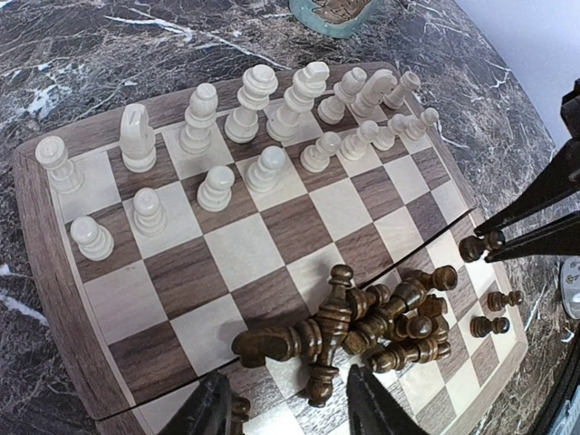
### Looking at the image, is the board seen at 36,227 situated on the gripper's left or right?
Left

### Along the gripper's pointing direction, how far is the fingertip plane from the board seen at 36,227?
4 cm

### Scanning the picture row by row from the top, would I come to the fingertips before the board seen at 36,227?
No

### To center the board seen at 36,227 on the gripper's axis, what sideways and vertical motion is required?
Left 12 cm, then up 4 cm

